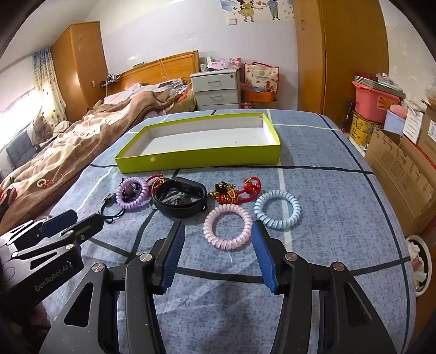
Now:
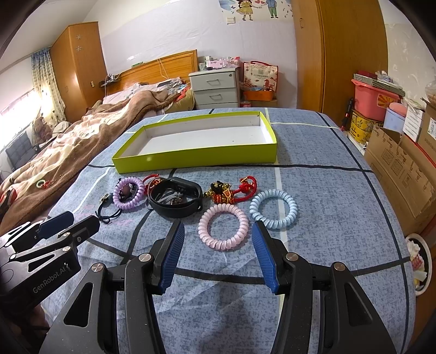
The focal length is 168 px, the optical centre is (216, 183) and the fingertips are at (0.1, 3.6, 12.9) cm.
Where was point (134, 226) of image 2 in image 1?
[138, 226]
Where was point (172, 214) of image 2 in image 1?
[177, 214]
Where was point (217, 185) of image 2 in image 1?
[221, 186]
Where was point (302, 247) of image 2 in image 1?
[306, 247]
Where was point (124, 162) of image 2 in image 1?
[127, 162]
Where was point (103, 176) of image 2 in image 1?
[105, 176]
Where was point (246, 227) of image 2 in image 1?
[251, 227]
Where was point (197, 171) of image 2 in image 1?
[200, 171]
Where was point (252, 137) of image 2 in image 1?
[255, 138]
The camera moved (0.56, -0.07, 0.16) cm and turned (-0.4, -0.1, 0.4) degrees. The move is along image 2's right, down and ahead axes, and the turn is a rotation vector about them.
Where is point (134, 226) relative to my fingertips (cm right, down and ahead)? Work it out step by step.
In image 1: (138, 226)
Lens distortion: too large to triangulate
Estimated depth: about 17.3 cm
Right of the camera: about -9.5 cm
Down from the camera: about 5.1 cm
From the fingertips = (right, down, depth) - fingertips = (-9.5, 5.1, 17.3) - (0.1, 3.6, 12.9) = (-9.6, 1.5, 4.4) cm
Between the fingers? no
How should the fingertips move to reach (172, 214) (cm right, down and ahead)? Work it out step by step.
In image 1: (177, 214)
Lens distortion: small
With the camera's turn undone = (177, 214) rotated by (0.4, 0.1, -0.4) degrees = (178, 213)
Disparity in x = 178 - 172 = 6 px, too small to triangulate
Estimated depth: about 17.7 cm
Right of the camera: about -4.8 cm
Down from the camera: about 3.4 cm
From the fingertips = (right, down, depth) - fingertips = (-4.8, 3.4, 17.7) - (0.1, 3.6, 12.9) = (-4.9, -0.2, 4.8) cm
Between the fingers? no
